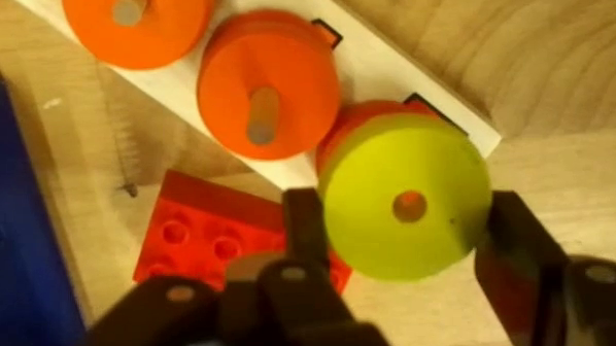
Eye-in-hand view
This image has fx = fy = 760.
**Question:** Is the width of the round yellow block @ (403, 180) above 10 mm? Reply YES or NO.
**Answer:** YES

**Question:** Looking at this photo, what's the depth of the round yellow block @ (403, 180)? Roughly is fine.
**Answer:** 154 mm

